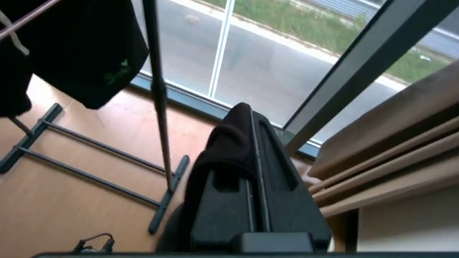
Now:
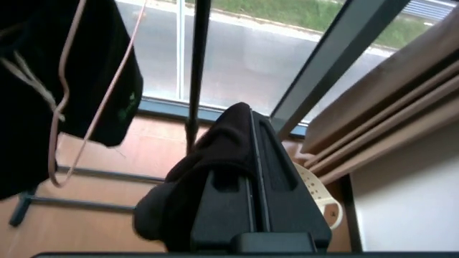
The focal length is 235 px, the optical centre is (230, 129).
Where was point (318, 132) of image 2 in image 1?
[330, 155]
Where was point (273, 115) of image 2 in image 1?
[285, 128]
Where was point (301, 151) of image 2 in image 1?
[309, 174]
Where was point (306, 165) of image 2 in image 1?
[311, 190]
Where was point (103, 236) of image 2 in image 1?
[78, 206]
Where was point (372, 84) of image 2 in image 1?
[401, 106]
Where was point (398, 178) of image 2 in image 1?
[414, 228]
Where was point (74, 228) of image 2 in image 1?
[54, 190]
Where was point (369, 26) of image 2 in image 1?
[406, 29]
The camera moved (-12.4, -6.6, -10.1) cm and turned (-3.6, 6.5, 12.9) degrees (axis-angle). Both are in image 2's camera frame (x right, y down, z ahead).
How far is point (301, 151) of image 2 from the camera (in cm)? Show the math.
Match in image 1: (309, 174)
Lens distortion: small
Corrected for the turn = (309, 174) rotated by (3.6, -6.5, -12.9) degrees = (286, 143)
Disparity in x = 286 − 301 = -15 px
Pixels from centre = 286 − 230 = 56 px
Depth = (focal length × move right − pixels from centre × move ahead) / disparity = (235 × (-12.4) − 56 × (-10.1)) / (-15) = (-2914 − (-565.6)) / (-15) = -2348.4 / (-15) = 156.6 cm
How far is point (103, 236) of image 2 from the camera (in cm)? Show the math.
Match in image 1: (78, 206)
Lens distortion: small
Corrected for the turn = (78, 206) rotated by (3.6, -6.5, -12.9) degrees = (63, 232)
Disparity in x = 63 − 103 = -40 px
Pixels from centre = 63 − 230 = -167 px
Depth = (focal length × move right − pixels from centre × move ahead) / disparity = (235 × (-12.4) − (-167) × (-10.1)) / (-40) = (-2914 − 1686.7) / (-40) = -4600.7 / (-40) = 115.0 cm
